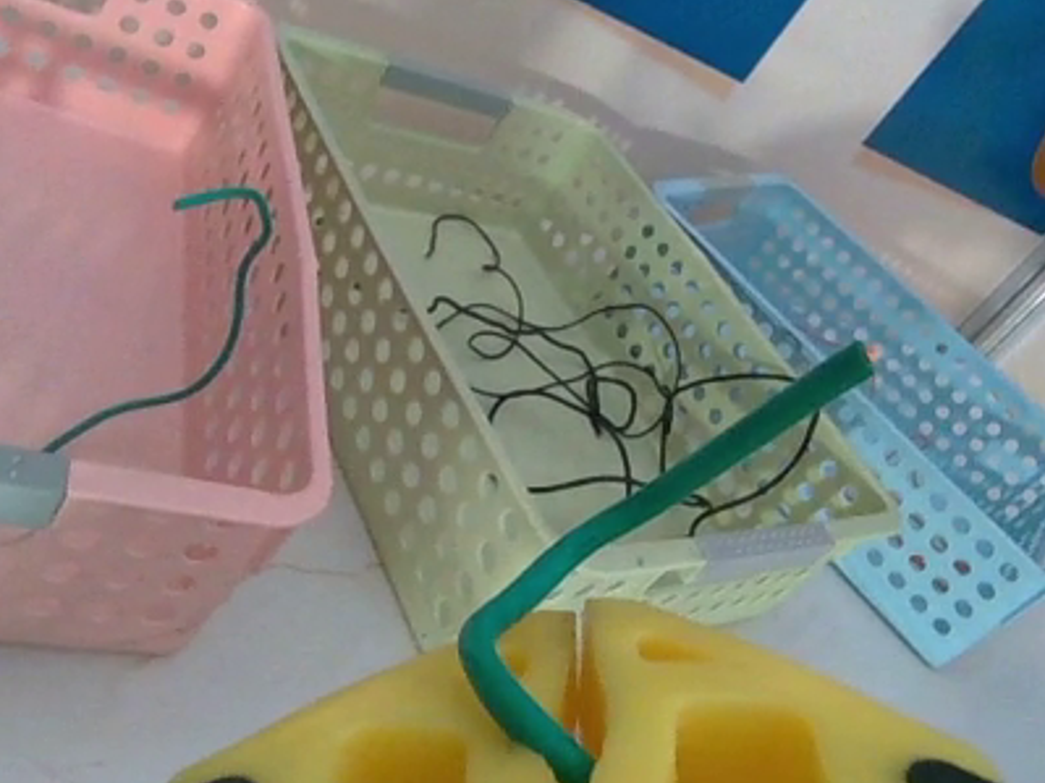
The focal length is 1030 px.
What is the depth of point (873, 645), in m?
0.502
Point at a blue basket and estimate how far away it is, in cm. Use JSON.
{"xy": [996, 488], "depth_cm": 66.7}
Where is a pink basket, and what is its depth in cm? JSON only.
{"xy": [19, 119], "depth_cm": 43.5}
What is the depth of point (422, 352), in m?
0.352
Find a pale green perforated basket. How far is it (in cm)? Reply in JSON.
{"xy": [402, 147], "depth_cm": 53.2}
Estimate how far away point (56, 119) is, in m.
0.450
